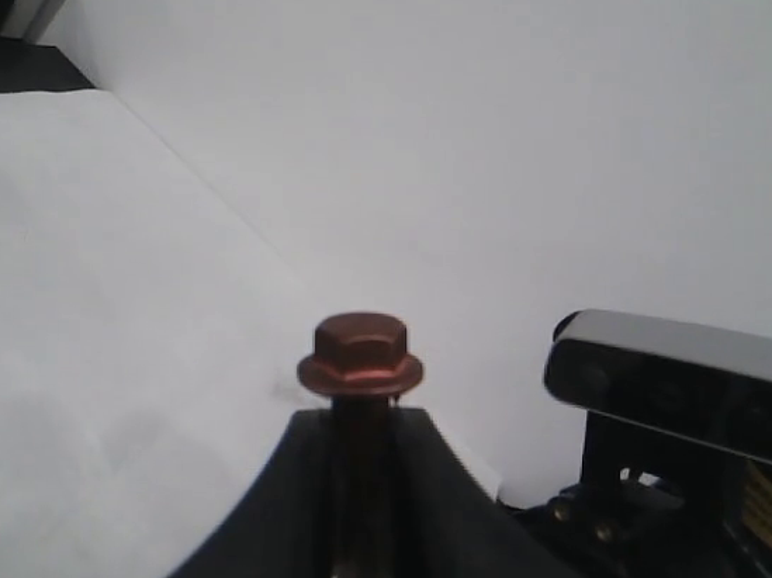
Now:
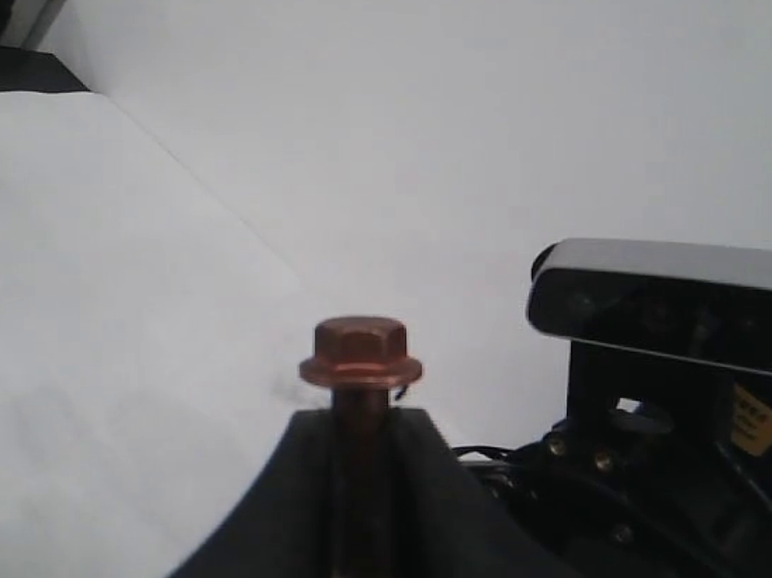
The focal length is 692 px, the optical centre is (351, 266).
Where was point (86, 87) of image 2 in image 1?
[91, 83]
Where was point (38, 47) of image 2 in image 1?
[40, 38]
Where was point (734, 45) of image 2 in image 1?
[753, 72]
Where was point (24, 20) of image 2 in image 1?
[26, 10]
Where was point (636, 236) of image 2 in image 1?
[646, 254]
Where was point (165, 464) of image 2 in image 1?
[191, 485]
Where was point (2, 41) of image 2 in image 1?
[3, 31]
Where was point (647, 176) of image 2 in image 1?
[660, 196]
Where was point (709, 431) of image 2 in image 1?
moved
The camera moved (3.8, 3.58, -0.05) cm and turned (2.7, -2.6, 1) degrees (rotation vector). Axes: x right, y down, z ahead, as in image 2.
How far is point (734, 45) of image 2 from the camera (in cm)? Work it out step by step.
Same point in image 1: (753, 72)
Lens distortion: small
With the camera's turn undone = (753, 72) rotated by (-2.7, 2.6, -1) degrees = (788, 95)
Disparity in x = 788 - 734 = 54 px
Pixels from centre = 788 - 351 = 437 px
Depth = (focal length * move right - pixels from centre * move ahead) / disparity = (692 * 3.8 - 437 * (-0.05)) / 54 = (2629.6 - (-21.85)) / 54 = 2651.45 / 54 = 49.1 cm
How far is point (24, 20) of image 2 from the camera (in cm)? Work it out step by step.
Same point in image 1: (26, 10)
Lens distortion: small
With the camera's turn undone = (26, 10) rotated by (-2.7, 2.6, -1) degrees = (64, 56)
Disparity in x = 64 - 24 = 40 px
Pixels from centre = 64 - 351 = -287 px
Depth = (focal length * move right - pixels from centre * move ahead) / disparity = (692 * 3.8 - (-287) * (-0.05)) / 40 = (2629.6 - 14.35) / 40 = 2615.25 / 40 = 65.4 cm
